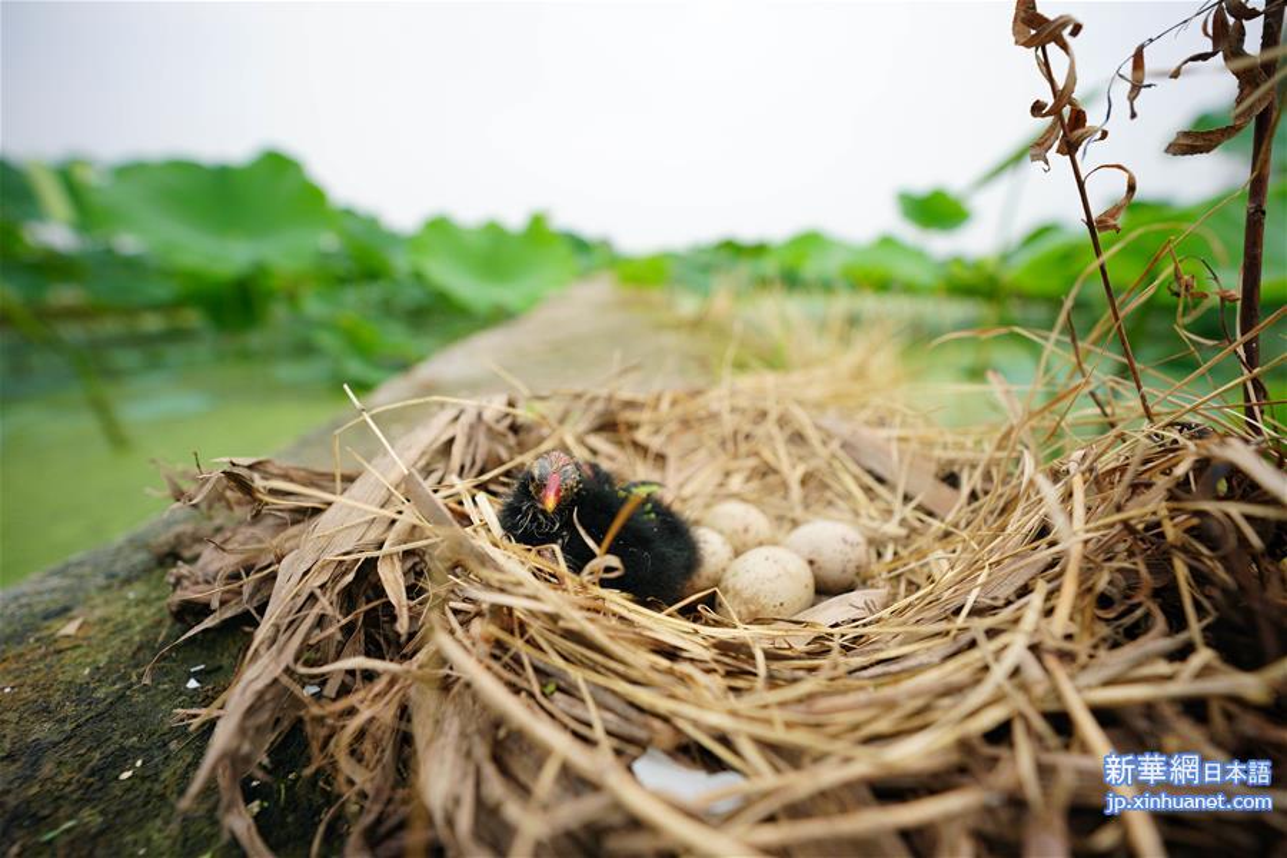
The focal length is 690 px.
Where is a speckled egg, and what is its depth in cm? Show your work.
Position in the image: (767, 584)
Endpoints: (720, 588), (812, 579)
Size in pixels = sqrt((812 - 720)^2 + (588 - 579)^2) = 92 px
Actual size: about 3.7 cm
Distance from the camera = focal length * actual size / size in pixels = 690 * 3.7 / 92 = 27.8 cm
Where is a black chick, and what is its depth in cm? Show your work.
Position in the image: (595, 514)
Endpoints: (516, 482), (694, 571)
Size in pixels = sqrt((694 - 516)^2 + (571 - 482)^2) = 199 px
Actual size: about 7.9 cm
Distance from the camera = focal length * actual size / size in pixels = 690 * 7.9 / 199 = 27.4 cm
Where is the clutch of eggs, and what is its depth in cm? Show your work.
Position in the image: (774, 562)
Endpoints: (701, 556), (867, 565)
Size in pixels = sqrt((867 - 701)^2 + (565 - 556)^2) = 166 px
Actual size: about 6.9 cm
Distance from the camera = focal length * actual size / size in pixels = 690 * 6.9 / 166 = 28.7 cm
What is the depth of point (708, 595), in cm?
29.3
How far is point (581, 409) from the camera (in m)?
0.36
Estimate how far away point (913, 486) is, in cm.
32.8
